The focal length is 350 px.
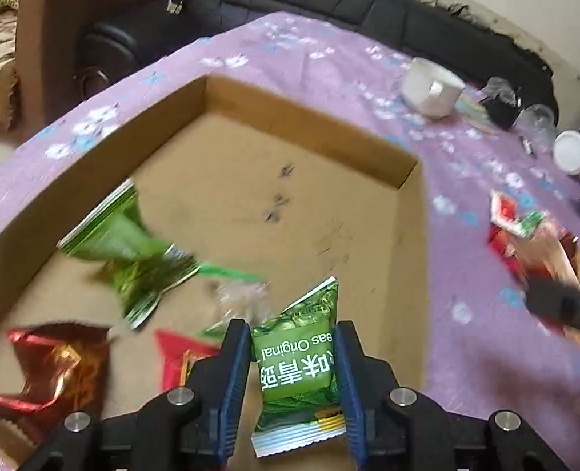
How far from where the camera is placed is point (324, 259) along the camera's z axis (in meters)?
0.215

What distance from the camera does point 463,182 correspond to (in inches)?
13.62

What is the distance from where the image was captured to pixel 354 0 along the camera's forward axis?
1.211 meters

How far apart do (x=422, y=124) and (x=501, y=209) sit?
0.161 m

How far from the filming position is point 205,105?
11.46 inches

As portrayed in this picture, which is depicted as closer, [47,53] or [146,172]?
[146,172]

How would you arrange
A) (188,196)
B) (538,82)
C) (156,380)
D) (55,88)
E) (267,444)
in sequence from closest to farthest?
(267,444) < (156,380) < (188,196) < (55,88) < (538,82)

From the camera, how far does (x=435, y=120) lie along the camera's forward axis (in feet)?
1.452

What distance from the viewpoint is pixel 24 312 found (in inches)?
5.34

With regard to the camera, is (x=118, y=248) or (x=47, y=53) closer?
(x=118, y=248)

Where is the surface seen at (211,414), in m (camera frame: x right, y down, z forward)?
(-0.018, 0.042, 0.073)

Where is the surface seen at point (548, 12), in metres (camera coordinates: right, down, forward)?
(1.270, -1.105, 1.106)

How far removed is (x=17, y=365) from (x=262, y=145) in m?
0.235

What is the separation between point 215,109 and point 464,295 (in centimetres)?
25.6

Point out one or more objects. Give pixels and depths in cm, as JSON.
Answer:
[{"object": "purple flowered tablecloth", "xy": [478, 252], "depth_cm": 27.5}, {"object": "white mug", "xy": [432, 85], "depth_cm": 39.1}, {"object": "white cup", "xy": [575, 152], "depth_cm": 48.8}, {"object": "green pea snack packet", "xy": [295, 369], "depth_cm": 11.0}, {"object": "dark red foil packet", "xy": [59, 375], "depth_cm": 10.2}, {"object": "shallow cardboard box", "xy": [311, 117], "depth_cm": 27.9}]

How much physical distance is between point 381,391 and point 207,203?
0.555ft

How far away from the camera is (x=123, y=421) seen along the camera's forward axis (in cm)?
7.0

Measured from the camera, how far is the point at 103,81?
1076 millimetres
